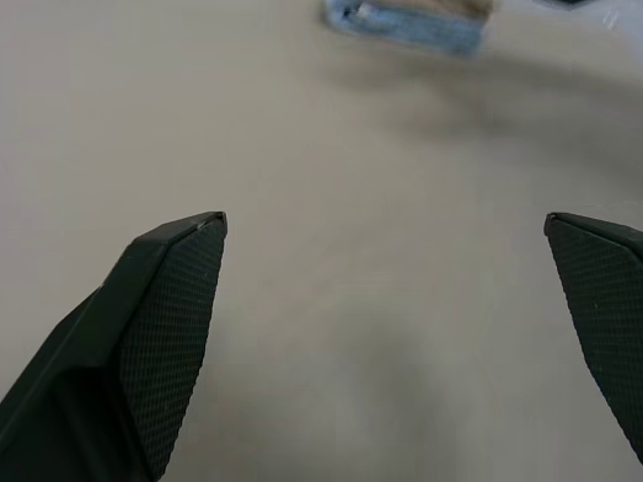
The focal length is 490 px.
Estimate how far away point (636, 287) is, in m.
0.073
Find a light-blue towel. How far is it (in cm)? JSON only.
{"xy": [456, 36], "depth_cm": 44.5}
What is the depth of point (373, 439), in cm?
14.0
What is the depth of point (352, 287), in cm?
18.5
